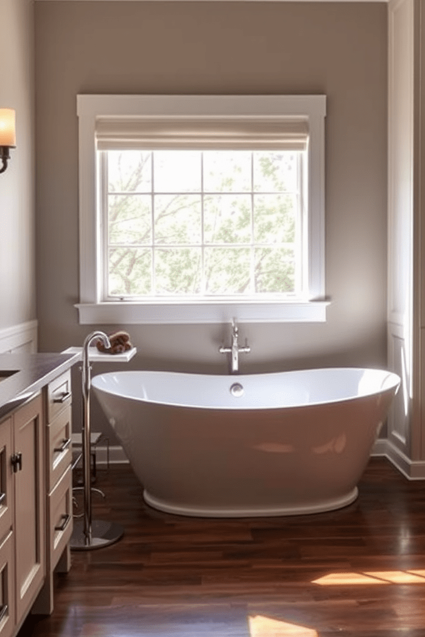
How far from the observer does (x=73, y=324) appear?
174 inches

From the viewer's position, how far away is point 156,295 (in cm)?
449

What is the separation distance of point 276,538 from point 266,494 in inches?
10.5

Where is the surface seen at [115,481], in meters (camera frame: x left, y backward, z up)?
(0.53, -4.13, -0.89)

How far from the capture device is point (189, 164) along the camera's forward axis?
14.6 ft

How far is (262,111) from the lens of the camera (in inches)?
171

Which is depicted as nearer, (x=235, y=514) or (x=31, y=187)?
(x=235, y=514)

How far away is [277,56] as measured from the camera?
4.33m

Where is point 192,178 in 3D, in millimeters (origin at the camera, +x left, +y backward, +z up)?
(124, -4446, 847)

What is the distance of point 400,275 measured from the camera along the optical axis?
426 cm

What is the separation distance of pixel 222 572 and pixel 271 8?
3145 mm

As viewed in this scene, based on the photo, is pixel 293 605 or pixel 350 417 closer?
pixel 293 605

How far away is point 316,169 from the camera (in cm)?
438

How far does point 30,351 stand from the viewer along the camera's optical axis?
422 centimetres

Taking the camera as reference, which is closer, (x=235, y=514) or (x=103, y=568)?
(x=103, y=568)

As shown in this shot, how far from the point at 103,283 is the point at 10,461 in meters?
2.46

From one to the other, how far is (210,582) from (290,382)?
5.35 feet

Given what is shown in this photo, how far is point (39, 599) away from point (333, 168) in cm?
291

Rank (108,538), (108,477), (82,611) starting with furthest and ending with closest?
1. (108,477)
2. (108,538)
3. (82,611)

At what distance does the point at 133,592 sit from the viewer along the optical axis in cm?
281

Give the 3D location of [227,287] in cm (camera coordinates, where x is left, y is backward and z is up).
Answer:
(-9, -454, 19)

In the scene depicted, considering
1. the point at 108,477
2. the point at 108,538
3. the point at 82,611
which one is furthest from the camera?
the point at 108,477

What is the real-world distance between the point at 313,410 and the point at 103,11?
263 cm
